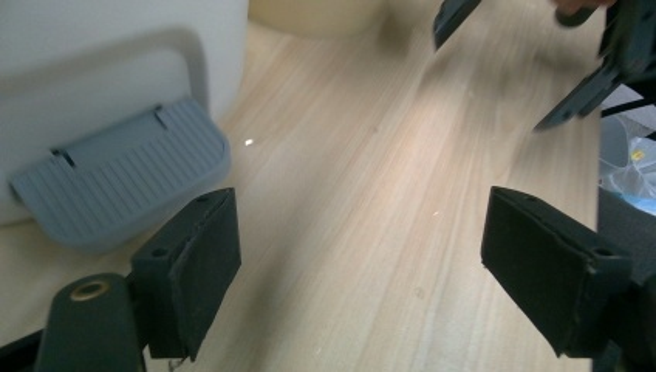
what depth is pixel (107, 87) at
0.111 m.

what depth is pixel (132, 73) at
0.112 m.

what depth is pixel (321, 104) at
0.198 m.

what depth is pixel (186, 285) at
0.067 m.

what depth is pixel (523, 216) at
0.081 m.

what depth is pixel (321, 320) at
0.144 m.

